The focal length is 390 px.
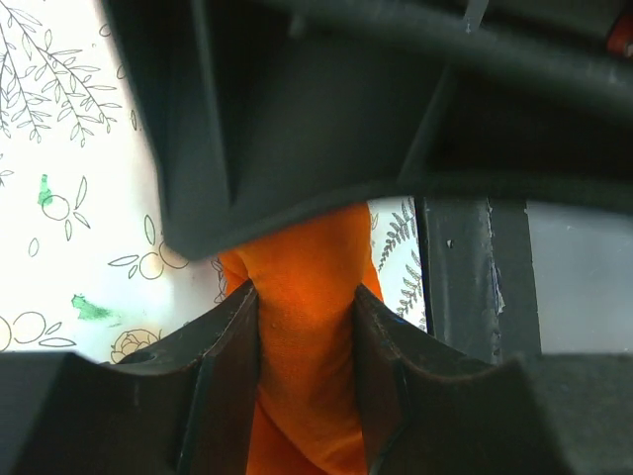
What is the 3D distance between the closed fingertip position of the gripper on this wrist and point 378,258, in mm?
71

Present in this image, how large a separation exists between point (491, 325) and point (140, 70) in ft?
0.84

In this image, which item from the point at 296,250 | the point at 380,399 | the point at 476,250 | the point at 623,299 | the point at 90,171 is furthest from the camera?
the point at 623,299

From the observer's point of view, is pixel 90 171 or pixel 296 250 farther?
pixel 90 171

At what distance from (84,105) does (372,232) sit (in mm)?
141

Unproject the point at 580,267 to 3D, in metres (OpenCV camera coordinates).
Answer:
(0.247, 0.024, 0.349)

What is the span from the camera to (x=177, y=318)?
0.482 feet

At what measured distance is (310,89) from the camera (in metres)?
0.07

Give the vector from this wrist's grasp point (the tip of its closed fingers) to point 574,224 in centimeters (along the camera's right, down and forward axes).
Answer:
(24.4, -3.3, 20.1)

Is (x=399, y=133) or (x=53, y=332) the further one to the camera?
(x=53, y=332)

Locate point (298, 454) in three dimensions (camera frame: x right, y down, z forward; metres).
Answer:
(-0.004, 0.074, 0.133)

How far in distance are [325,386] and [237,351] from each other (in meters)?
0.04

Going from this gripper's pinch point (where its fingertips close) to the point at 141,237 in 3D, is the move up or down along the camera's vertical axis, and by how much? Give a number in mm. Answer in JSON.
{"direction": "up", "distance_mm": 19}

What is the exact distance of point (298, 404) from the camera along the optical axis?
0.396 ft

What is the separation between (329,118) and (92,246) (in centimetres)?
10.5

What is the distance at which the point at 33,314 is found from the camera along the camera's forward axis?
4.80 inches

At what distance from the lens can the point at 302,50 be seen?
6.7 cm

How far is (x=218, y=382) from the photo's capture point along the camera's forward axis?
0.08 metres

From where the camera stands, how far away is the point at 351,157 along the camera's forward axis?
67 mm

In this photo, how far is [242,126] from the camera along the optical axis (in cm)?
8.0

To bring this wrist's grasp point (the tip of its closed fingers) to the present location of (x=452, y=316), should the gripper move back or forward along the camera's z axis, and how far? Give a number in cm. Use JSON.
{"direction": "forward", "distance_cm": 9.0}

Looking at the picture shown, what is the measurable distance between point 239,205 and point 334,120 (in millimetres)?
32

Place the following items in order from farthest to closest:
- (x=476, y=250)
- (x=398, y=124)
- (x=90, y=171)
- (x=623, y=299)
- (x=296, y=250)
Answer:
(x=623, y=299) → (x=476, y=250) → (x=90, y=171) → (x=296, y=250) → (x=398, y=124)

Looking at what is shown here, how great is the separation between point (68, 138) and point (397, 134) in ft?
0.40

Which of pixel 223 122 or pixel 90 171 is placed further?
pixel 90 171

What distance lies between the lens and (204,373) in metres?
0.07

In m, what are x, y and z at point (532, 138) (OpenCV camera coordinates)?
(0.031, -0.014, 0.053)
